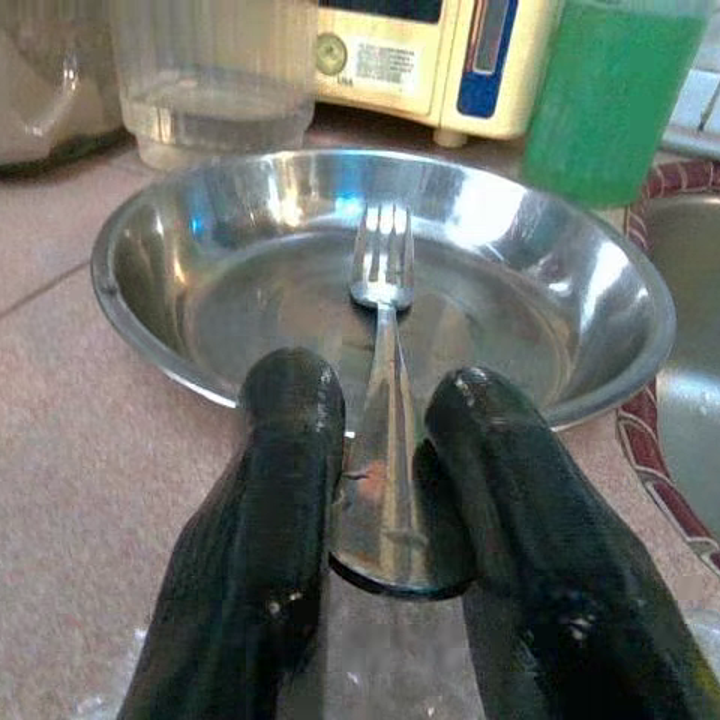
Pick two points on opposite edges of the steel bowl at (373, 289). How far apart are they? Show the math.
Actual size ≈ 15.5 cm
Endpoints: (95, 289), (666, 289)
Size in pixels = 666 − 95 = 571 px
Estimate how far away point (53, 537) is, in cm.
12.7
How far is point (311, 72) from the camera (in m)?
0.29
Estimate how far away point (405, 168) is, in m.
0.23
